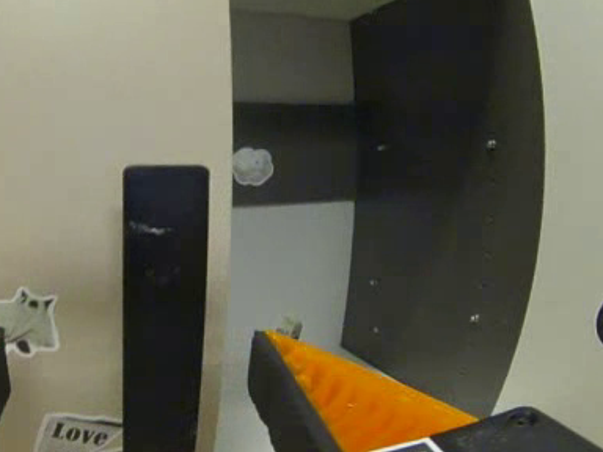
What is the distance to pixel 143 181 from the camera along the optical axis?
0.166 metres

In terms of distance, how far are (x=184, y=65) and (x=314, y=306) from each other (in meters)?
0.437

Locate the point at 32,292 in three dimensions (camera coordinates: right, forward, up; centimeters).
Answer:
(-10.2, 17.6, -3.4)

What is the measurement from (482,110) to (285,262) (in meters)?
0.276

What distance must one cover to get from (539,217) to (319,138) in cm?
27.0

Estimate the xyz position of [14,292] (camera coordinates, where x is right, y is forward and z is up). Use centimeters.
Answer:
(-10.8, 17.2, -3.5)

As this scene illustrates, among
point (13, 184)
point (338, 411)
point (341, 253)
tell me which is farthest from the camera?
point (341, 253)

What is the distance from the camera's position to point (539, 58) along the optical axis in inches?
12.01

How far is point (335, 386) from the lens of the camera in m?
0.129

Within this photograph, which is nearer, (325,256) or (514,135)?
(514,135)

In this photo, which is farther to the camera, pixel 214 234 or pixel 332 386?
pixel 214 234

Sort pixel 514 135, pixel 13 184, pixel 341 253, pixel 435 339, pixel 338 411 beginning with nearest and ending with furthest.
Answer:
pixel 338 411
pixel 13 184
pixel 514 135
pixel 435 339
pixel 341 253

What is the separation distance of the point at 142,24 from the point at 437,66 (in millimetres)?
309

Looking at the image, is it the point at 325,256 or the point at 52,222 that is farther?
the point at 325,256

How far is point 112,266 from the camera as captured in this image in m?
0.188

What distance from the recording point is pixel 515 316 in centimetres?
36.0

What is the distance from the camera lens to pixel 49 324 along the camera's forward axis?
18.1 cm

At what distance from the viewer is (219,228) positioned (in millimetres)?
196

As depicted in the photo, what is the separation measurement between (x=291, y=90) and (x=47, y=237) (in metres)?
0.378

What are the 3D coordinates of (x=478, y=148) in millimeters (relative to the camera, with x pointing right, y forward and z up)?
(147, 389, 62)

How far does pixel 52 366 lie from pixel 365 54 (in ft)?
1.488

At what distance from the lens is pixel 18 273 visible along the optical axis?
0.563 ft

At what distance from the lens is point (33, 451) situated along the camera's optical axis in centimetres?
19.1
